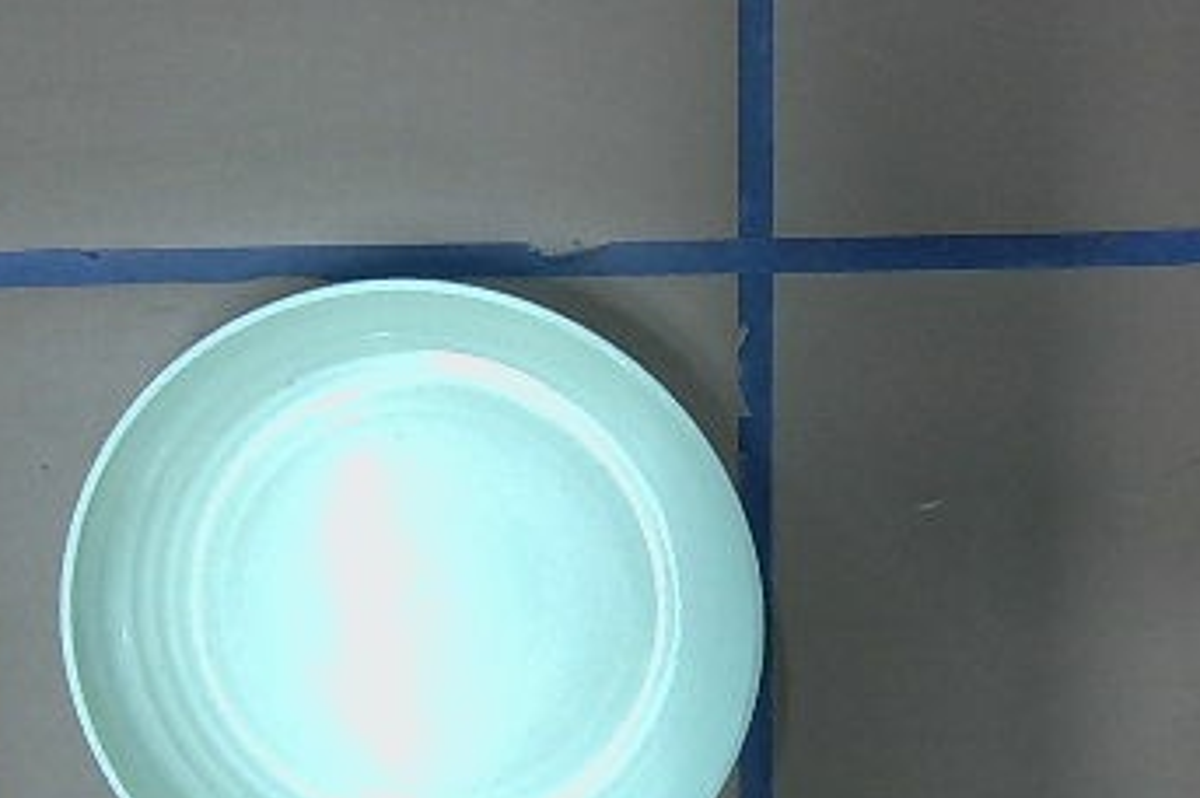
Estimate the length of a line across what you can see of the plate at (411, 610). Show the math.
Real size ≈ 19.9 cm
Edges: (106, 447), (722, 780)
Apparent size = √((722 − 106)² + (780 − 447)²) = 700 px
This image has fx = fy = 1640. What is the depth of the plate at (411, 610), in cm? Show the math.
Depth = focal length × real size / apparent size = 1640 × 19.9 / 700 = 46.6 cm
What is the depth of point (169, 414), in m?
0.457
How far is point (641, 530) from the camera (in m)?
0.472
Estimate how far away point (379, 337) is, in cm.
45.7
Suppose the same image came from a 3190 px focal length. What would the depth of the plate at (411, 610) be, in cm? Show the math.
Depth = focal length × real size / apparent size = 3190 × 19.9 / 700 = 90.7 cm
